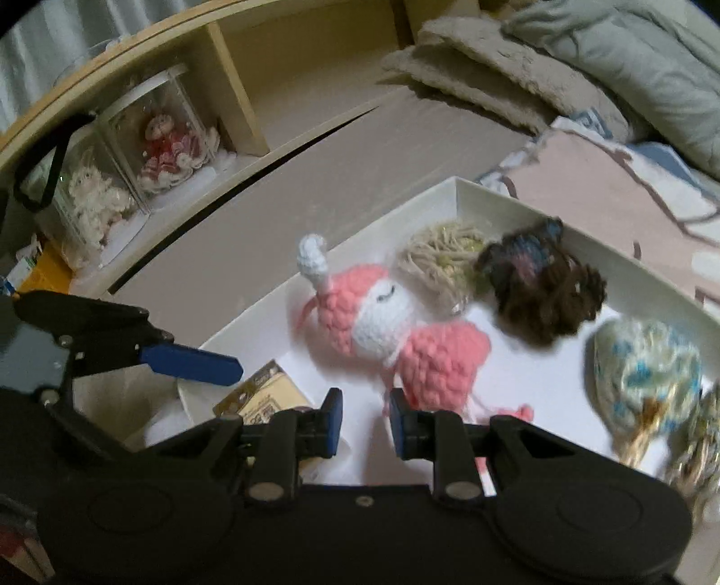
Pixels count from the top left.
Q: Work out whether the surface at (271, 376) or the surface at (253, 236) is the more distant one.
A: the surface at (253, 236)
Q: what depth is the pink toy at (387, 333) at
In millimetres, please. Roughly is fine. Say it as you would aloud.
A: one hundred seventy-four millimetres
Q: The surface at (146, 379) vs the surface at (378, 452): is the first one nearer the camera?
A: no
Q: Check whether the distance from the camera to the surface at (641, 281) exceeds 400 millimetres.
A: no
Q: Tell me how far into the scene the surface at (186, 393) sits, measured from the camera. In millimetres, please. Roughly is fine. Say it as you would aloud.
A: one hundred seventy-eight millimetres
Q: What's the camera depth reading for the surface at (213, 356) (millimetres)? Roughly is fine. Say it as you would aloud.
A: one hundred seventy-two millimetres
